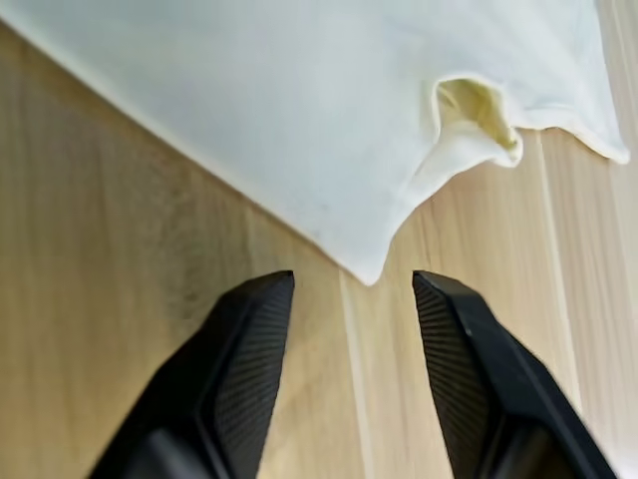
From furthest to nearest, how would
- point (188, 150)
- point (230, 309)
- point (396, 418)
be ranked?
point (396, 418)
point (188, 150)
point (230, 309)

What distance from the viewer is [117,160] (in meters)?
0.09

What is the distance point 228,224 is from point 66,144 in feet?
0.16

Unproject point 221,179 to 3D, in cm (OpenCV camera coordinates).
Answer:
(-3.4, -2.6, 10.1)

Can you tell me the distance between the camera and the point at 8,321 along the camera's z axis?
75 mm

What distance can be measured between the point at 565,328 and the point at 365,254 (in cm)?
17.5

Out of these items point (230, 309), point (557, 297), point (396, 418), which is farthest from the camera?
point (557, 297)

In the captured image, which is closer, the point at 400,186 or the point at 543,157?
the point at 400,186

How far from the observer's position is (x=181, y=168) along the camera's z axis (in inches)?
3.78

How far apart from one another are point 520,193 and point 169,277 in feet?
0.67

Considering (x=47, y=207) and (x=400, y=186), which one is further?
(x=400, y=186)

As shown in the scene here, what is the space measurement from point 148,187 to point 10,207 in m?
0.03

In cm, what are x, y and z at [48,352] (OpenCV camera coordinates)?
(-7.2, 2.5, 7.9)

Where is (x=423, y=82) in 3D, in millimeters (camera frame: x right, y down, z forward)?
(45, -78, 136)

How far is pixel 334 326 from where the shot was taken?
0.12 m

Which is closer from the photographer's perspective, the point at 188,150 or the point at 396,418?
the point at 188,150

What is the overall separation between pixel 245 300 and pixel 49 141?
70mm

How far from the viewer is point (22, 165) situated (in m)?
0.08

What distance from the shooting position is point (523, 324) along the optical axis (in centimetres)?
18.2

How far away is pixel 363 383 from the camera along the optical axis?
0.414 feet

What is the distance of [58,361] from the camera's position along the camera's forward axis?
80 millimetres

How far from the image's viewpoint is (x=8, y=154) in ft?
0.25

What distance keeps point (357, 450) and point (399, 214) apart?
10.0 cm
